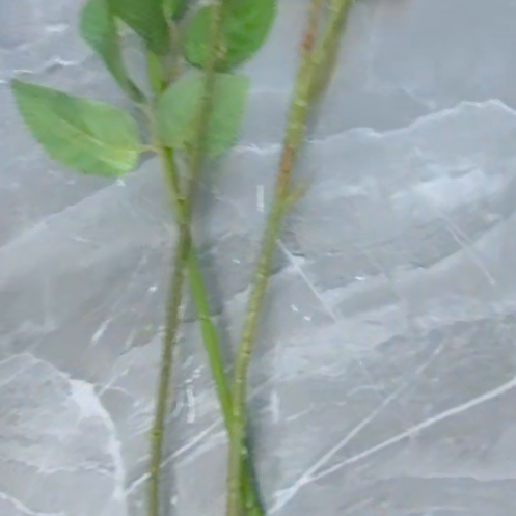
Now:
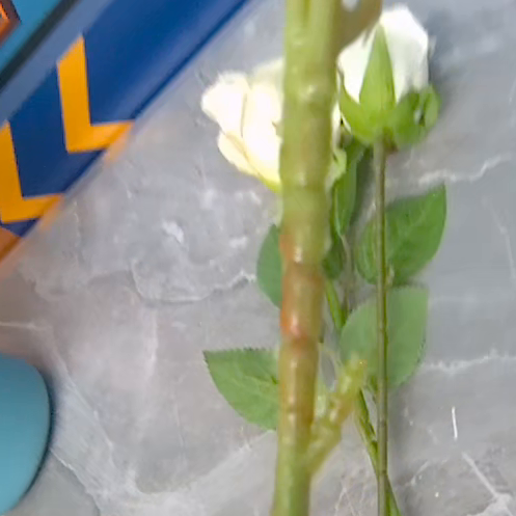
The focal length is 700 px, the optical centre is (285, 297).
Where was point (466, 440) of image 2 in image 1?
[269, 212]
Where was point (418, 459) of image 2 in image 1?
[222, 230]
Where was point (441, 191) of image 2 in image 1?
out of view
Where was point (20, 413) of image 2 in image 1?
out of view
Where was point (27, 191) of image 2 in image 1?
out of view
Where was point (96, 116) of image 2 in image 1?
out of view
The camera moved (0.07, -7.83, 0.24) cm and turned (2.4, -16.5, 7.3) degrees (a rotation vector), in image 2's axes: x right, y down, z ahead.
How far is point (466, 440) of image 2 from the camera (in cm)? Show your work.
In image 1: (269, 212)
Lens distortion: small, but non-square pixels can throw off triangulation
Depth by eye ≈ 27.7 cm
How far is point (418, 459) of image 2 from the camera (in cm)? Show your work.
In image 1: (222, 230)
Lens distortion: small, but non-square pixels can throw off triangulation
Depth by eye ≈ 28.6 cm
